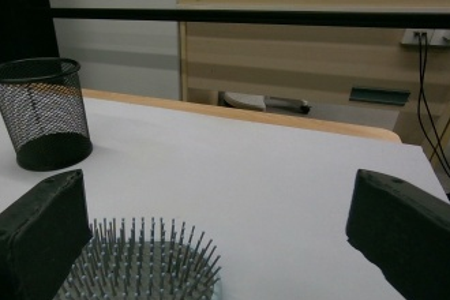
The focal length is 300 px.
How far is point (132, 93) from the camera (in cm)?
166.4
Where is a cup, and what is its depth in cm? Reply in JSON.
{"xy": [41, 113], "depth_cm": 28.2}
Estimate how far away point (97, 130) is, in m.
0.396
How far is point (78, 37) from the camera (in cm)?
162.7
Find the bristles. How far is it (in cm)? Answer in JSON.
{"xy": [137, 272], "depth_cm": 18.9}
